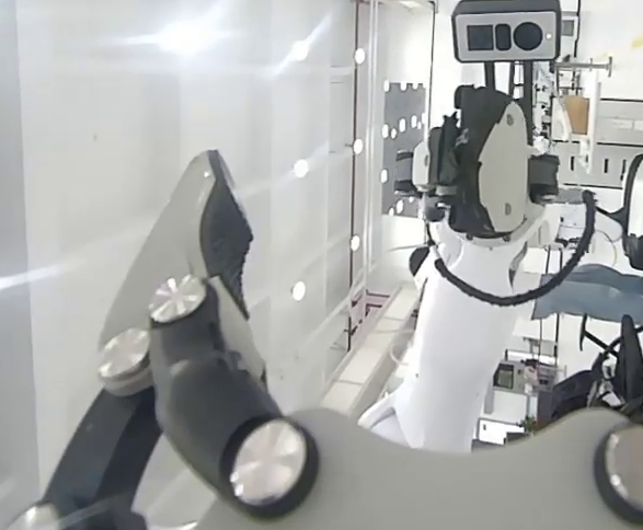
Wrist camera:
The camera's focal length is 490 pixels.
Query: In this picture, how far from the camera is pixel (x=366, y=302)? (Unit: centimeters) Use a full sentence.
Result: The distance from the camera to pixel (x=366, y=302) comes out to 777 centimetres.
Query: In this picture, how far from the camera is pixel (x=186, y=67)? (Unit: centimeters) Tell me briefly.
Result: Pixel (x=186, y=67) is at a depth of 496 centimetres.
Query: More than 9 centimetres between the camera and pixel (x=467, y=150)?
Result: yep
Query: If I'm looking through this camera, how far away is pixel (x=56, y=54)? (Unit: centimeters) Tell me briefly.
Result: Pixel (x=56, y=54) has a depth from the camera of 420 centimetres.
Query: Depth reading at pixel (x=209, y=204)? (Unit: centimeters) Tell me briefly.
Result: The range from the camera to pixel (x=209, y=204) is 11 centimetres.
